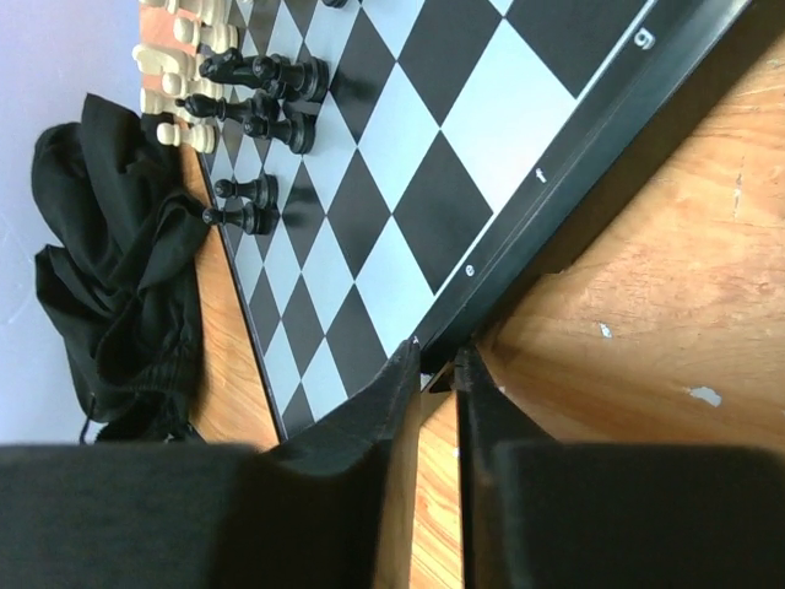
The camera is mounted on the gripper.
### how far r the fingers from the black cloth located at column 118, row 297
around 402 millimeters

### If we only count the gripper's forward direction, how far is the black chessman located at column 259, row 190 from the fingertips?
around 104 millimeters

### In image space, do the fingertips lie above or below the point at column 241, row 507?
above

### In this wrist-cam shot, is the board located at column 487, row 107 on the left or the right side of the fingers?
right

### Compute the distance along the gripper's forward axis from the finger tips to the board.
around 32 millimeters

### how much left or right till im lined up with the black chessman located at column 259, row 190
left: 85 millimeters

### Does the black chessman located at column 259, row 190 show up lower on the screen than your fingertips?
no

